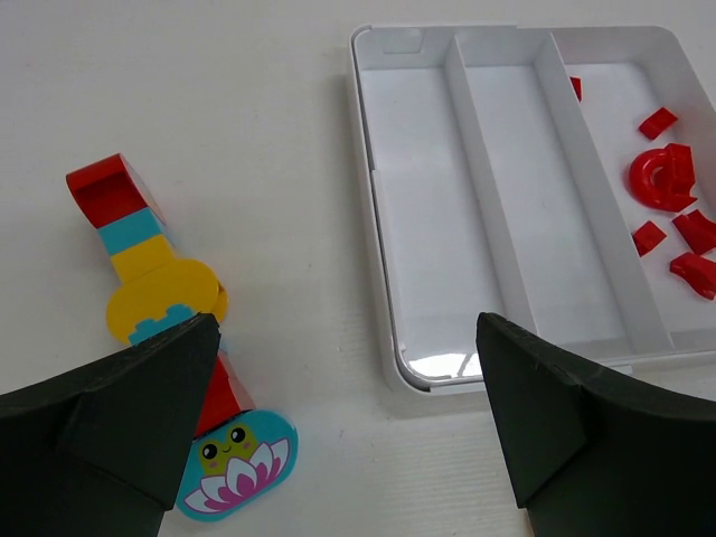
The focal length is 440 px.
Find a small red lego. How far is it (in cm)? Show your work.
Pixel: (662, 118)
Edge pixels: (643, 135), (671, 112)
Size in pixels = √((671 - 643)² + (135 - 112)²) = 36 px
True size ≈ 2.7 cm
Distance from the camera = focal length × true size / size in pixels = 440 × 2.7 / 36 = 33.0 cm
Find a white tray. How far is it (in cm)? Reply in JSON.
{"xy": [500, 209], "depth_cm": 28.7}
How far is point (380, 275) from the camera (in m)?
0.253
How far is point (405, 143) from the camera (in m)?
0.332
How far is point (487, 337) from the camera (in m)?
0.140
